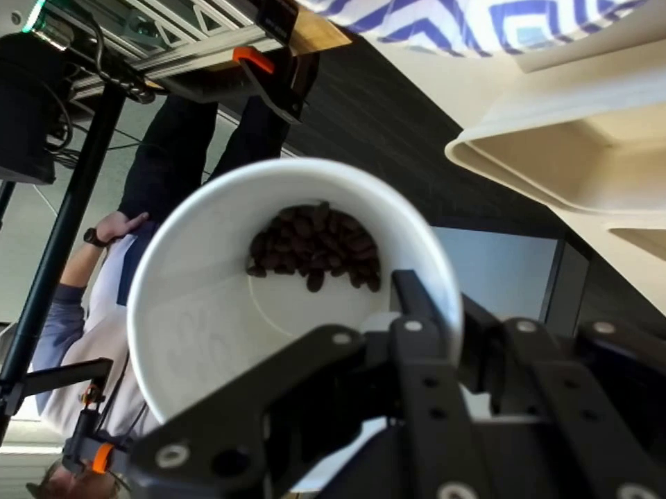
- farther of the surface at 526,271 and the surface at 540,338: The surface at 526,271
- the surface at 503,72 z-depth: 29 cm
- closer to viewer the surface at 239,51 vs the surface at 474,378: The surface at 474,378
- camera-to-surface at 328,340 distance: 12 cm
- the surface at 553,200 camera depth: 34 cm
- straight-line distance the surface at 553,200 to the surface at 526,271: 284 cm
